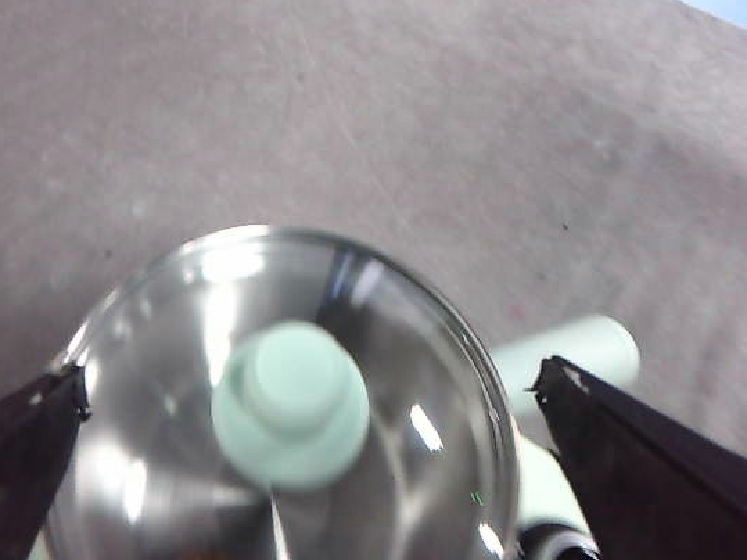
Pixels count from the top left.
The lid is at a depth of 18.1cm.
A grasp on the lid requires a jaw opening of about 5.0cm.
